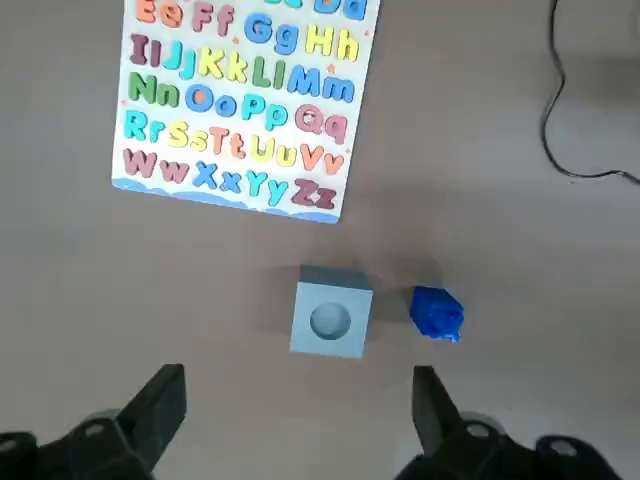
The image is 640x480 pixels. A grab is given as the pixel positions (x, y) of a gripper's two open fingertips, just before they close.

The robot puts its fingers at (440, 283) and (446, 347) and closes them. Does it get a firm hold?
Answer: Yes

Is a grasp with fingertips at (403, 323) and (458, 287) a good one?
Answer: No

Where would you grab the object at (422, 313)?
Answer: [[414, 336], [466, 297]]

